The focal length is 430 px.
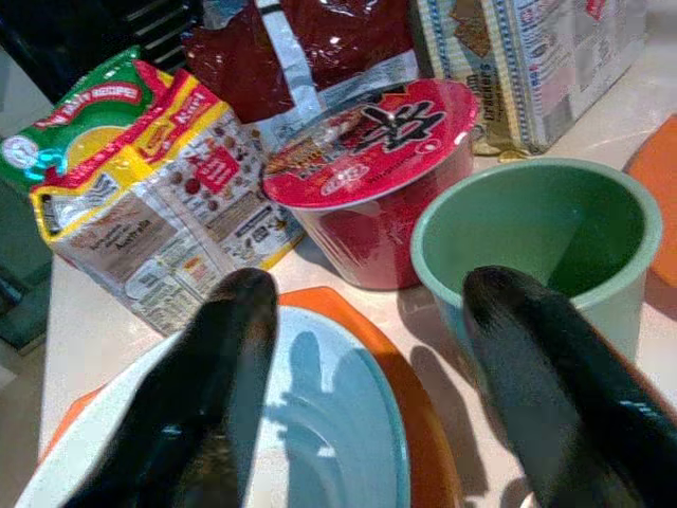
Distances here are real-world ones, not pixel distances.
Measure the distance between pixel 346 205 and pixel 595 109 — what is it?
9.00 inches

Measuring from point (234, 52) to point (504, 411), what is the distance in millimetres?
295

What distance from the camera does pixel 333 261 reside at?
279 mm

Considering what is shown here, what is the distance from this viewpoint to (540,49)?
10.26 inches

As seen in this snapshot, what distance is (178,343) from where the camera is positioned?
71 millimetres

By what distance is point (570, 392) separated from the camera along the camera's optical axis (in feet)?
0.201

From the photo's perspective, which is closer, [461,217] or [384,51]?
[461,217]

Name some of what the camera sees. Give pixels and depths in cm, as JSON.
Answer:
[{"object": "red noodle cup", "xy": [381, 170], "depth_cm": 21.9}, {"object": "green cup", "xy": [545, 229], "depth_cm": 19.9}]

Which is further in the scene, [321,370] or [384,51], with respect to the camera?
[384,51]

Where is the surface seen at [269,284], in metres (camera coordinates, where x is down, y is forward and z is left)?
(0.008, 0.097, 0.016)

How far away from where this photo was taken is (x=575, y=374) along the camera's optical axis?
0.062 metres

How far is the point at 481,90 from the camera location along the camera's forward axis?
29.9 cm

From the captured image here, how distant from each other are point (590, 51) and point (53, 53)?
1.388 ft

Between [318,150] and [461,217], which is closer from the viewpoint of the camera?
[461,217]

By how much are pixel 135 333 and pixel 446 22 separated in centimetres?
33.7

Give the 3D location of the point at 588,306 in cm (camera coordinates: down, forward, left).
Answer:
(1.8, 12.8, -7.6)

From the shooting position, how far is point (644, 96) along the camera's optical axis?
29.9 cm

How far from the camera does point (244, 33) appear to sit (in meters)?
0.294
